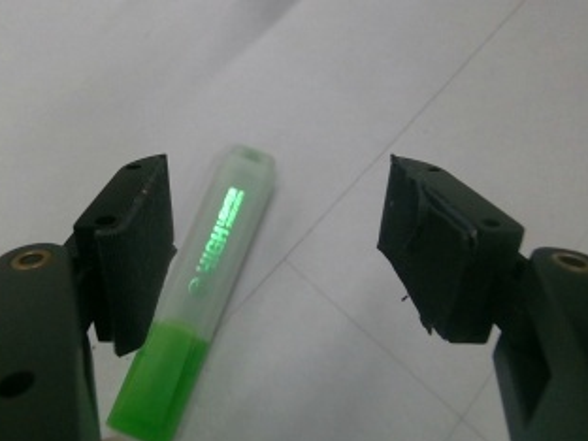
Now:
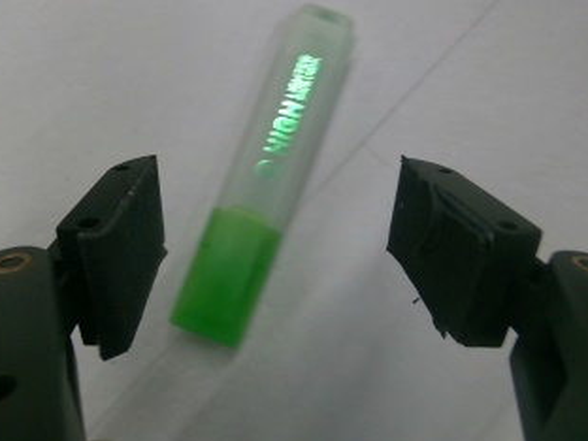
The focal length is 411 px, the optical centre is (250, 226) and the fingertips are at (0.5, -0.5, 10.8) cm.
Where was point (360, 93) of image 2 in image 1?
[283, 215]
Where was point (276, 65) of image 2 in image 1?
[209, 195]
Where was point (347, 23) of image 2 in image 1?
[269, 161]
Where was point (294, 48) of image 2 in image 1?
[225, 182]
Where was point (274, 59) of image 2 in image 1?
[208, 189]
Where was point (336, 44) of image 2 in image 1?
[259, 179]
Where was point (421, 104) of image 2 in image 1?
[333, 225]
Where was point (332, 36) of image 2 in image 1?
[256, 173]
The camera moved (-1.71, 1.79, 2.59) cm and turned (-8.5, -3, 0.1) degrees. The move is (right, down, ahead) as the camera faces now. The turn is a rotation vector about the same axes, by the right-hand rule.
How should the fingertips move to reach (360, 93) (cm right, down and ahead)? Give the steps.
In image 1: (283, 215)
Lens distortion: small
Without the rotation = (283, 215) rotated by (8.5, 3, -0.1) degrees = (305, 153)
Disparity in y = 153 - 93 = 60 px
Pixels from centre = 153 - 226 = -73 px
Depth = (focal length · move down - pixels from centre · move ahead) / disparity = (411 · 1.79 - (-73) · 2.59) / 60 = (735.69 - (-189.07)) / 60 = 924.76 / 60 = 15.4 cm
Right of the camera = (x - centre x) · depth / focal length = (360 - 250) · 15.4 / 411 = 4.1 cm
Down from the camera = (y - centre y) · depth / focal length = (93 - 226) · 15.4 / 411 = -5.0 cm
Offset = (right, down, depth) - fingertips = (4.1, -5.0, 15.4) - (0.5, -0.5, 10.8) = (3.6, -4.5, 4.6) cm
Between the fingers? no
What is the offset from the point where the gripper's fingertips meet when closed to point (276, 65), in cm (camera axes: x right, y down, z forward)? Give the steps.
In image 1: (209, 195)
Lens distortion: small
Without the rotation = (209, 195) rotated by (8.5, 3, -0.1) degrees = (230, 133)
Disparity in y = 133 - 65 = 68 px
Pixels from centre = 133 - 226 = -93 px
Depth = (focal length · move down - pixels from centre · move ahead) / disparity = (411 · 1.79 - (-93) · 2.59) / 68 = (735.69 - (-240.87)) / 68 = 976.56 / 68 = 14.4 cm
Right of the camera = (x - centre x) · depth / focal length = (276 - 250) · 14.4 / 411 = 0.9 cm
Down from the camera = (y - centre y) · depth / focal length = (65 - 226) · 14.4 / 411 = -5.6 cm
Offset = (right, down, depth) - fingertips = (0.9, -5.6, 14.4) - (0.5, -0.5, 10.8) = (0.4, -5.1, 3.6) cm
Between the fingers? no
